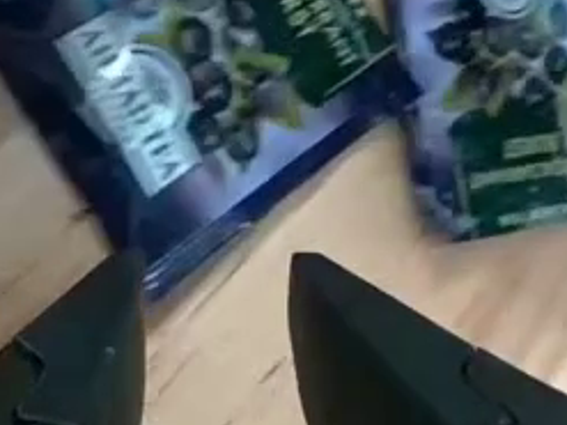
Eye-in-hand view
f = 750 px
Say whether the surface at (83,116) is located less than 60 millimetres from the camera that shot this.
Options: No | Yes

No

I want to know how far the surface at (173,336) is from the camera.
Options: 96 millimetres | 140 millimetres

140 millimetres

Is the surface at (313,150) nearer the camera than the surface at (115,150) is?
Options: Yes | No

No

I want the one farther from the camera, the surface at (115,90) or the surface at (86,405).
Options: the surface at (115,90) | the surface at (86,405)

the surface at (115,90)

